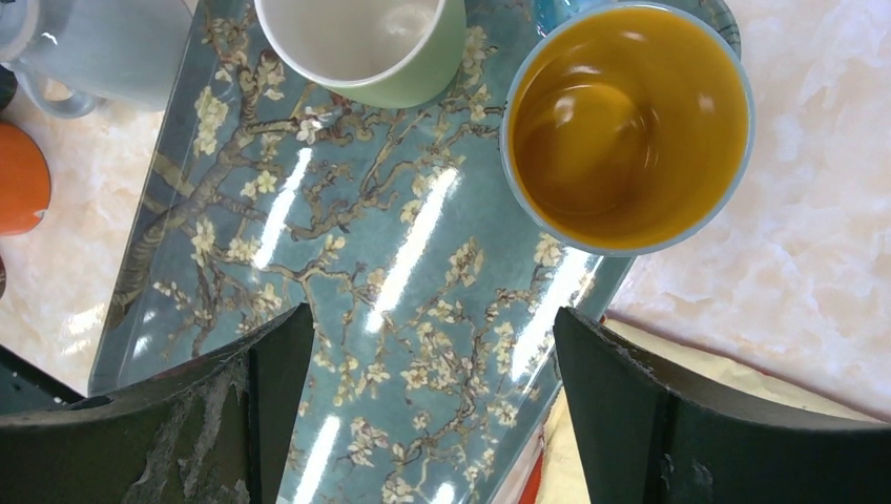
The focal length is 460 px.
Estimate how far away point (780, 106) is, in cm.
25.0
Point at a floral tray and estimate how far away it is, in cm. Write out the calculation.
Position in the image: (326, 202)
Edge pixels: (149, 176), (603, 310)
Size in pixels = √((603 - 149)² + (310 - 176)²) = 473 px
Actual size ≈ 31.3 cm
Depth = focal length · actual size / size in pixels = 460 · 31.3 / 473 = 30.4 cm
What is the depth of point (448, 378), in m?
0.306
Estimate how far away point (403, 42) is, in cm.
27.5
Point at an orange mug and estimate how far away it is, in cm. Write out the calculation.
Position in the image: (23, 163)
Edge pixels: (25, 133), (25, 231)
Size in pixels = 231 - 133 = 98 px
Actual size ≈ 7.4 cm
Depth = focal length · actual size / size in pixels = 460 · 7.4 / 98 = 34.7 cm
